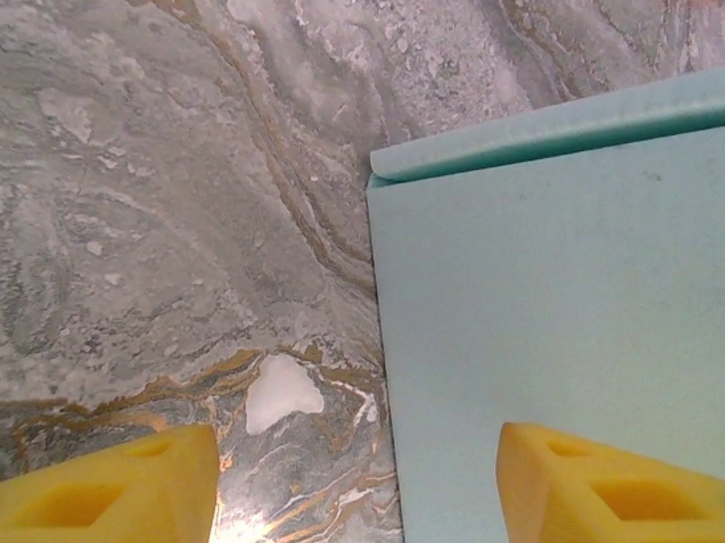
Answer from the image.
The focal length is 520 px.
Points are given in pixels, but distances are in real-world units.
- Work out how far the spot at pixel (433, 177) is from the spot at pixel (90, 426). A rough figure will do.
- Approximately 9cm.
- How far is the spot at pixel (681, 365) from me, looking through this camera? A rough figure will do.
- Approximately 9cm.
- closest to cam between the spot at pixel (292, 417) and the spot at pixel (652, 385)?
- The spot at pixel (652, 385).
